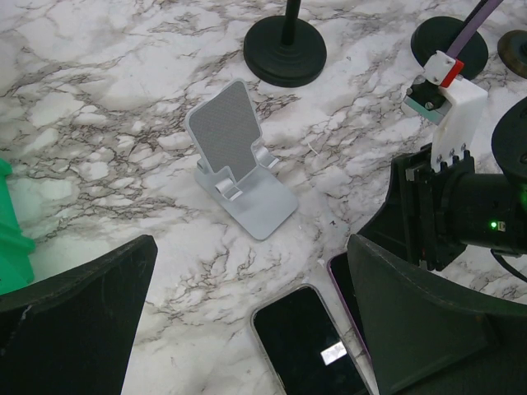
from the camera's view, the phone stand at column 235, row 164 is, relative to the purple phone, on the left.
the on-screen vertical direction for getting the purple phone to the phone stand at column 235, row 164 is up
